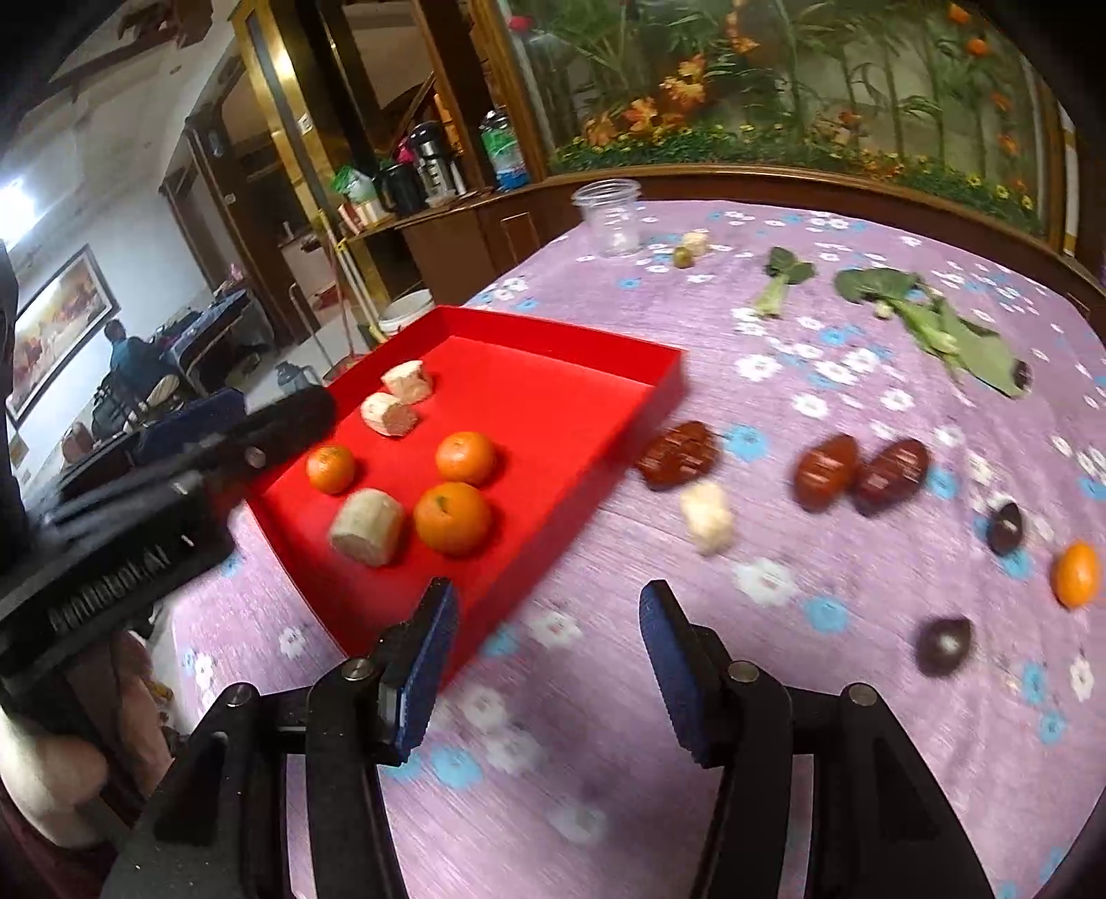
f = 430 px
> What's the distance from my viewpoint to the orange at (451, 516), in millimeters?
About 194 mm.
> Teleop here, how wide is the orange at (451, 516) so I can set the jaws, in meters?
About 0.036 m.
